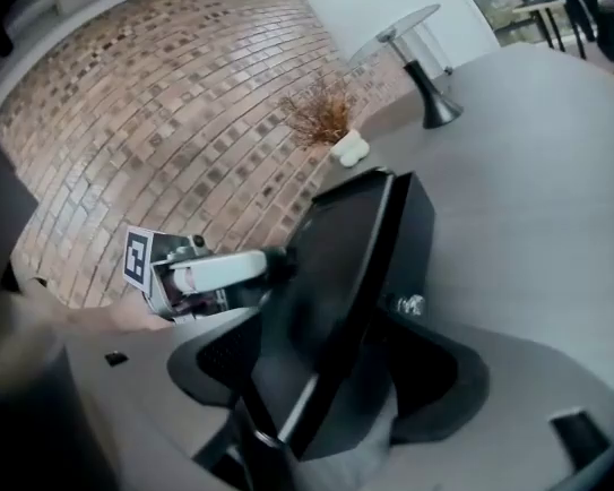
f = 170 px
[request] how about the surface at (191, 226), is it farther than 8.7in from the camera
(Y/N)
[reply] Y
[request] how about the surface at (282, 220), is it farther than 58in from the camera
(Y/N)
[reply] N
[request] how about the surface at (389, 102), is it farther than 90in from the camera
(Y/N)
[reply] N
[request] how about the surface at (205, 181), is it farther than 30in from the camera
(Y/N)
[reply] N
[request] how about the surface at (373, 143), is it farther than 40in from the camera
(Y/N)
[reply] N
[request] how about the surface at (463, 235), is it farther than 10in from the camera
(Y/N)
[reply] N
